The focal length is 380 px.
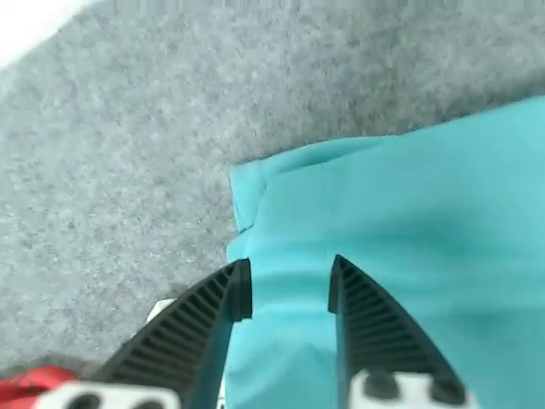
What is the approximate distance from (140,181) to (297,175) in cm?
9.8

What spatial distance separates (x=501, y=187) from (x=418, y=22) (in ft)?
0.306

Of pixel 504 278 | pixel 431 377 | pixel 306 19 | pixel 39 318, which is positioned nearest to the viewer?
pixel 431 377

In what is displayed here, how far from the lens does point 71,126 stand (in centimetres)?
24.8

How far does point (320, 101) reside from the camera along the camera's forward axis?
0.686 ft

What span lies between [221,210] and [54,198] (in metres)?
0.114

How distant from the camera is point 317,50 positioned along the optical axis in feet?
0.693

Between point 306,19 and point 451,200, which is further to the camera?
point 306,19

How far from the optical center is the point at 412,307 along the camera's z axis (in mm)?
184

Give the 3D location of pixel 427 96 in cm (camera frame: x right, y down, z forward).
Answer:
(7.9, -5.5, 19.5)

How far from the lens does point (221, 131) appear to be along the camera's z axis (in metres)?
0.222

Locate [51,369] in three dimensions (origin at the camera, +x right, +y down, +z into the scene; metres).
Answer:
(-0.130, 0.097, 0.228)

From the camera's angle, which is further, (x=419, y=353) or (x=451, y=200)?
(x=451, y=200)

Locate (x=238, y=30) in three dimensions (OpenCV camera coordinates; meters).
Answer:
(-0.019, -0.101, 0.224)

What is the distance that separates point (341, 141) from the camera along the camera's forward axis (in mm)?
202

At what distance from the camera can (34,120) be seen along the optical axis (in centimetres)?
25.6

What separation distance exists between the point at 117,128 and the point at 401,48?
6.71 inches

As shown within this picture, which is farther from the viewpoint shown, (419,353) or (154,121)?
(154,121)

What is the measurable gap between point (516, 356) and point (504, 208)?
68 mm

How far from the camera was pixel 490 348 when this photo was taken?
0.177 metres

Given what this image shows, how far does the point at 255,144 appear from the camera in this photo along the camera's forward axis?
217 mm

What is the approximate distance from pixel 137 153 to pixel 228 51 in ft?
0.268

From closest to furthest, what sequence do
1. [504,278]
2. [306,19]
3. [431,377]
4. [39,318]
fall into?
[431,377] → [504,278] → [306,19] → [39,318]
